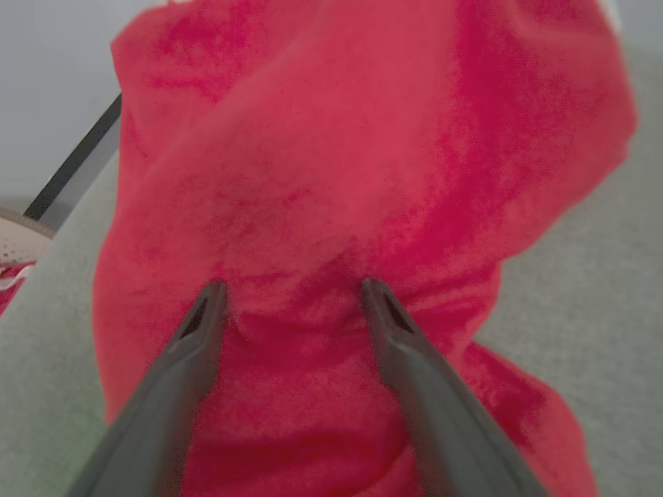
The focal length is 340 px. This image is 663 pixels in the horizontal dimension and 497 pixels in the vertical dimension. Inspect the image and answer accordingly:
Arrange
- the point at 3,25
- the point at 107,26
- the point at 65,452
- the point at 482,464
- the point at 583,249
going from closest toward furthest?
the point at 482,464 → the point at 65,452 → the point at 583,249 → the point at 3,25 → the point at 107,26

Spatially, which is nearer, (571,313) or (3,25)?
(571,313)

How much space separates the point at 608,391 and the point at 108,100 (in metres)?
0.654

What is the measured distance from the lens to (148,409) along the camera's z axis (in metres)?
0.061

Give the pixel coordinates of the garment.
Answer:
(340, 193)

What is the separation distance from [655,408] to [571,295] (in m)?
0.052

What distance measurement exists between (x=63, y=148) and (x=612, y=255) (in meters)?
0.630

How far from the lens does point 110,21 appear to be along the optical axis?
0.436 meters

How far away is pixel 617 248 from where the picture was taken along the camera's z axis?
17.1cm

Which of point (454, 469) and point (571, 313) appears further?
point (571, 313)

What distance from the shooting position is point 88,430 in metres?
0.133

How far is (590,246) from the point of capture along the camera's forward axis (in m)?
0.171

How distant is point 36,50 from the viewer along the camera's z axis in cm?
36.7

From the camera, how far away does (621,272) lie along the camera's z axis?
0.166 m

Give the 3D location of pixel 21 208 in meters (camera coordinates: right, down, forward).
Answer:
(-0.453, -0.059, 0.441)

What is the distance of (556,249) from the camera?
0.554ft

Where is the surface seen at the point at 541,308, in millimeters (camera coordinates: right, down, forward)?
(92, 26, 156)

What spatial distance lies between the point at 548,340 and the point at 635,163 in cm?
12.6
